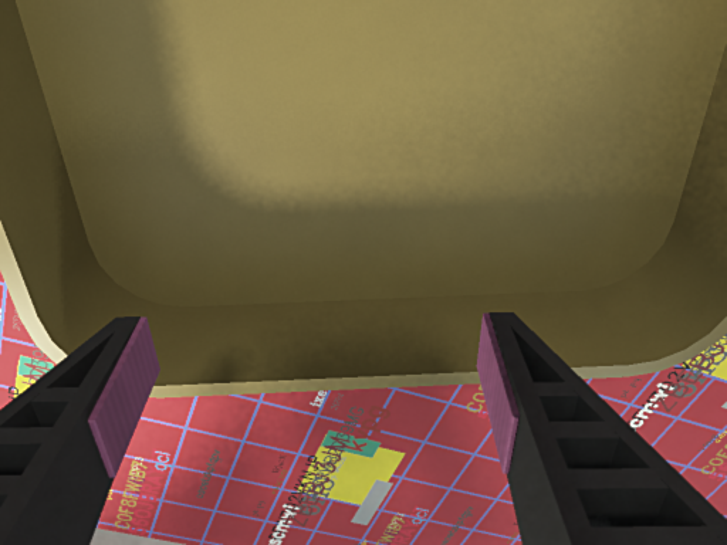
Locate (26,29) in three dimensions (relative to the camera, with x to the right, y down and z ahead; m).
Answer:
(-0.121, -0.087, 0.212)

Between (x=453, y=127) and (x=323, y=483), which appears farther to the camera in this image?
(x=323, y=483)

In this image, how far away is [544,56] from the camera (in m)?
0.226

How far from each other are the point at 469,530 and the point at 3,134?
0.342m

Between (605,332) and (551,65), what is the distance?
4.50 inches

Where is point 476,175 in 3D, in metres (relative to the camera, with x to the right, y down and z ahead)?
(0.048, -0.041, 0.250)

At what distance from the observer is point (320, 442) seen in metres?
0.337

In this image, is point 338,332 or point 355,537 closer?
point 338,332

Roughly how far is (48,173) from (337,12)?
12.5 cm

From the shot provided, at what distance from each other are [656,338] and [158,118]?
0.725 ft

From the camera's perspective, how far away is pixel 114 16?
8.33 inches

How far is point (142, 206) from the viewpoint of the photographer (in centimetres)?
25.1

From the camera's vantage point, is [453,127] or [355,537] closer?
[453,127]

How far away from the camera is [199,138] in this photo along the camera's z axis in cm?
23.7

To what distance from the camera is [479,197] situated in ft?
0.841

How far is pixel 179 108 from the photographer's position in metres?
0.230

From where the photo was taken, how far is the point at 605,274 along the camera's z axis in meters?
0.281
